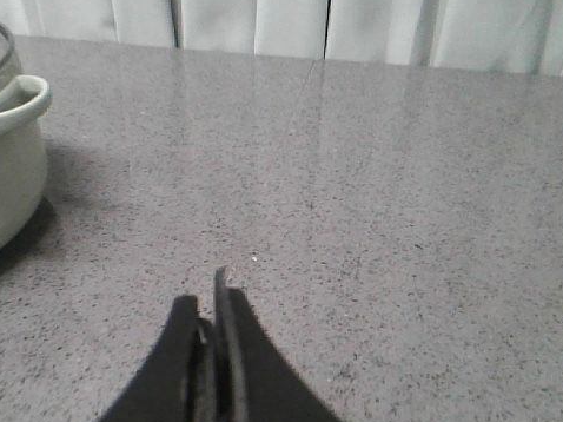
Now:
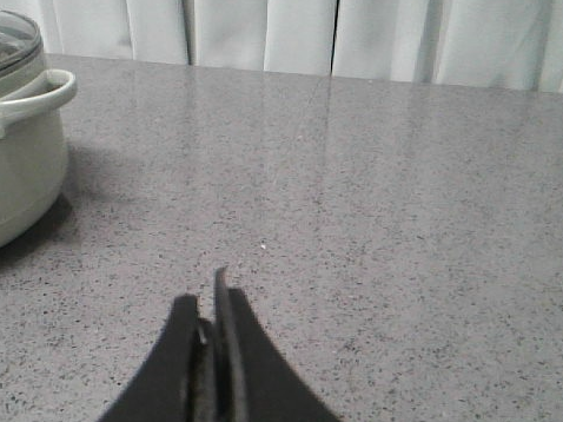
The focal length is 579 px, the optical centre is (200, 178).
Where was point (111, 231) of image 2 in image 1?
[94, 243]
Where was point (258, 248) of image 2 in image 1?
[249, 260]
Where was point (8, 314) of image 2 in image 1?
out of view
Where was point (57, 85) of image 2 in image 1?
[30, 93]
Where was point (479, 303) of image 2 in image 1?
[480, 321]
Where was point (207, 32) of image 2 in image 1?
[195, 12]
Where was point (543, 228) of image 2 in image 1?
[545, 232]
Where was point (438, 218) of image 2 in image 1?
[436, 223]
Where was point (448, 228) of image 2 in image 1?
[446, 233]
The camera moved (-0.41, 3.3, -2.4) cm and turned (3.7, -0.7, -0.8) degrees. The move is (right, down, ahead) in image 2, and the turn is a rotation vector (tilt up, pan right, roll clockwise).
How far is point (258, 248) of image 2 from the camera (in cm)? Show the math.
Same point in image 1: (249, 260)
Lens distortion: small
Without the rotation = (249, 260) rotated by (-3.7, 0.7, 0.8) degrees = (255, 299)
Parallax in y = 299 − 248 = 51 px
Pixels from centre = 299 − 178 = 121 px
Depth = (focal length × move down − pixels from centre × move ahead) / parallax = (579 × 3.3 − 121 × (-2.4)) / 51 = (1910.7 − (-290.4)) / 51 = 2201.1 / 51 = 43.2 cm
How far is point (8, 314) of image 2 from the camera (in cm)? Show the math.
Same point in image 1: out of view, so can't triangulate
Depth ≈ 37.4 cm
